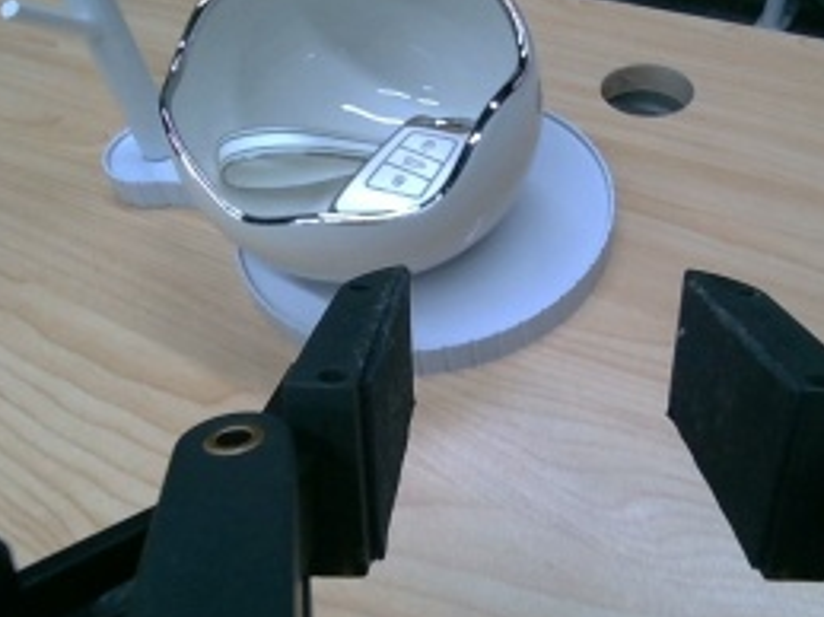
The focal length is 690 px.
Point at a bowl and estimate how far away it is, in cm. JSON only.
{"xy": [351, 87], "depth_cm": 29.7}
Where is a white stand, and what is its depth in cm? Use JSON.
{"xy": [141, 170], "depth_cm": 33.6}
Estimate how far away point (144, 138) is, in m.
0.332
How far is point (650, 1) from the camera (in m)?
1.692
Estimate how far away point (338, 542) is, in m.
0.079
